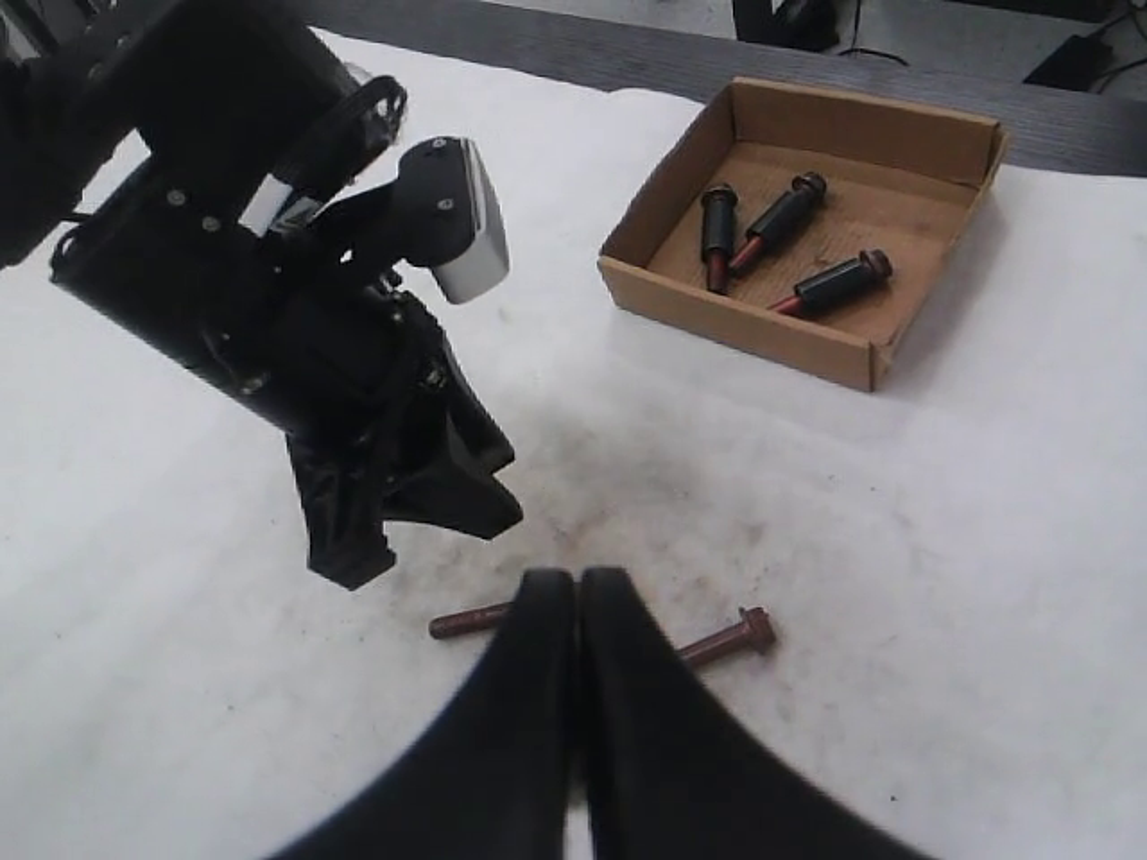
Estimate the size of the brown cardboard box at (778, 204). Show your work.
Actual size ≈ 16.0 cm
Edge pixels: (660, 163), (943, 261)
Size in the image = √((943 − 660)² + (261 − 163)²) = 299 px
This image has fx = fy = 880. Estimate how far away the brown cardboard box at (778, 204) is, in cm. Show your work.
Depth = focal length × actual size / size in the image = 880 × 16.0 / 299 = 47.1 cm
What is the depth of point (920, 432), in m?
0.407
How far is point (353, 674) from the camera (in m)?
0.412
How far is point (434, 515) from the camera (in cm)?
34.3
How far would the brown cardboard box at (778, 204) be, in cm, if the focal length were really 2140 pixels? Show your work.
Depth = focal length × actual size / size in the image = 2140 × 16.0 / 299 = 114.5 cm
